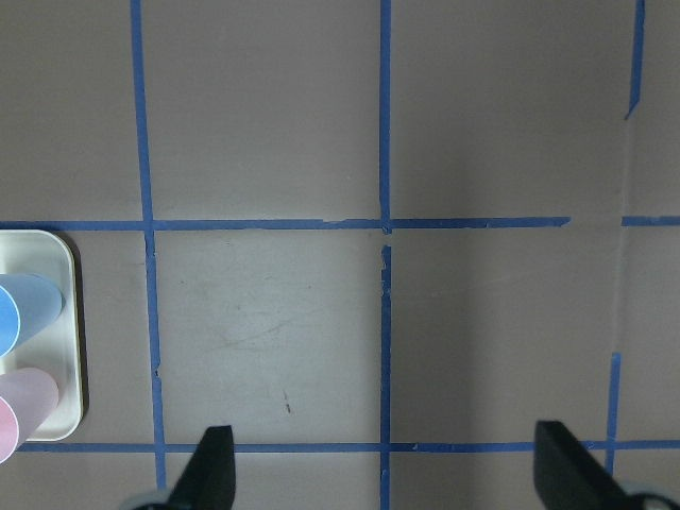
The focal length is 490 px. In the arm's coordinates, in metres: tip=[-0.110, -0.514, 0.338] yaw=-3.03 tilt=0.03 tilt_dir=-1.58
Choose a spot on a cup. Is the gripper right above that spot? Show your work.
Cup: pixel (32, 302)
Going straight down, the gripper lands at: (356, 285)
Offset right in the picture ≈ -0.299 m
Offset up in the picture ≈ -0.001 m
Picture right, in the arm's axes = (cos(yaw), sin(yaw)) = (cos(-3.03), sin(-3.03)) = (-0.994, -0.111)
Picture up, in the arm's axes = (-sin(yaw), cos(yaw)) = (0.111, -0.994)
Move = offset right × picture right + offset up × picture up = -0.299 × (-0.994, -0.111) + (-0.001) × (0.111, -0.994) = (0.297, 0.034) m
New position = tip + move = (-0.110, -0.514) + (0.297, 0.034) = (0.187, -0.480) m
Distance to move = √(0.297² + 0.034²) = 0.299 m
Lined up (within 0.02 m)? 0.299 ≥ 0.02, so no
